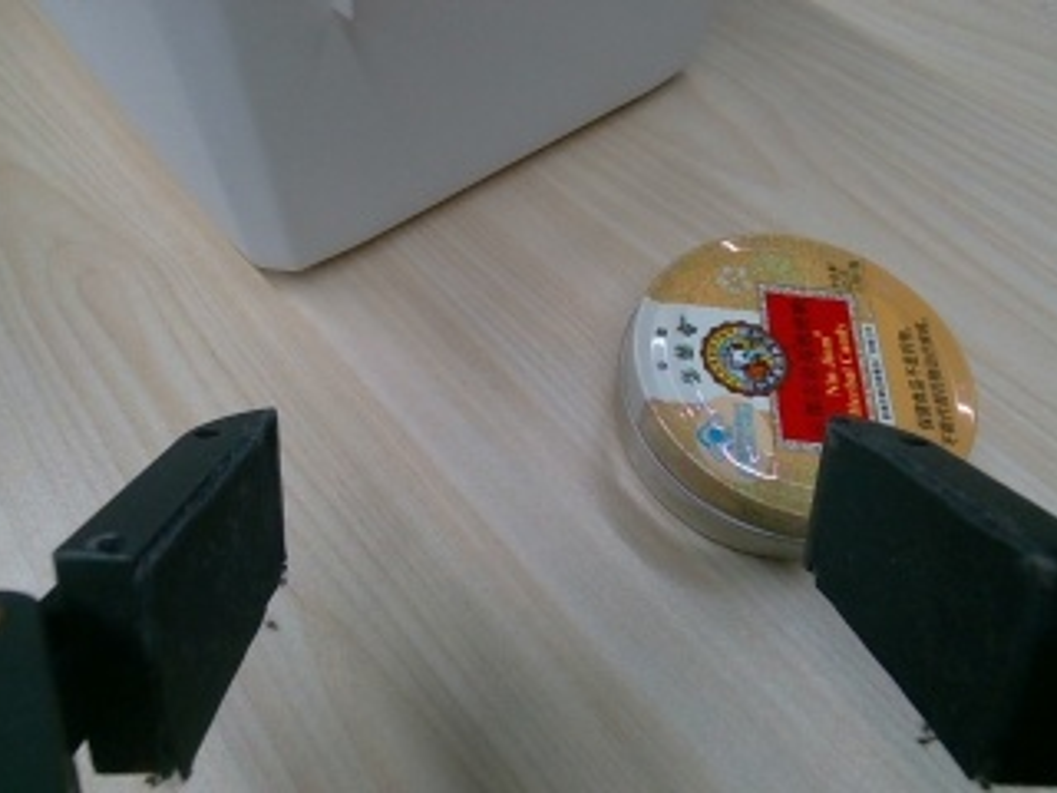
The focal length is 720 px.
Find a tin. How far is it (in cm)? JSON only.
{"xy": [791, 388], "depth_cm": 14.4}
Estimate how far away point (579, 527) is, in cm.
15.4
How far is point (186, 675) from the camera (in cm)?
7.0
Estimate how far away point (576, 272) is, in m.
0.190
